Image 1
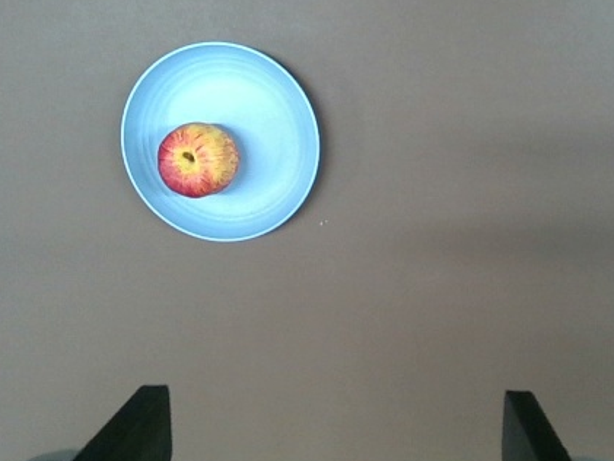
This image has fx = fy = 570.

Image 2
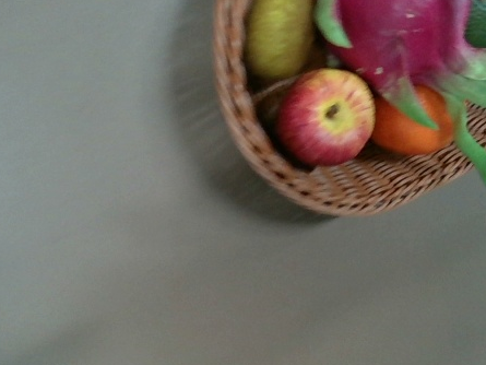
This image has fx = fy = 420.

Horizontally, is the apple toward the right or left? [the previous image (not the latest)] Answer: left
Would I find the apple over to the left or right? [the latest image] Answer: right
